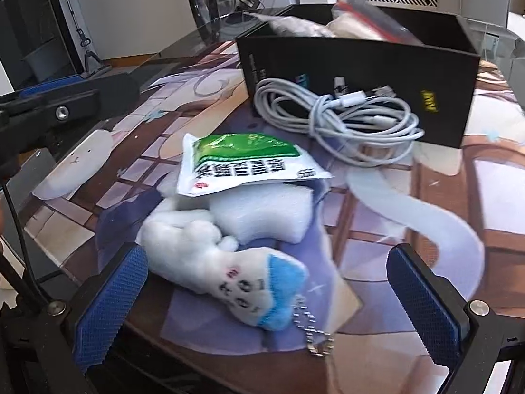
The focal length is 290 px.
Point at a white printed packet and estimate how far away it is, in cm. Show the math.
Location: (218, 163)
Edges: (180, 165), (316, 163)
Size in the image = √((316 - 180)² + (165 - 163)²) = 136 px
True size ≈ 7.9 cm
Depth = focal length · true size / size in the image = 290 · 7.9 / 136 = 16.8 cm
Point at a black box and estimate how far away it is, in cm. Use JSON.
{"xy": [434, 77], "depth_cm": 16.0}
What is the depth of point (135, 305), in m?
0.136
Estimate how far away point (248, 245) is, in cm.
15.6
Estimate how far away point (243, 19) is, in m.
0.597
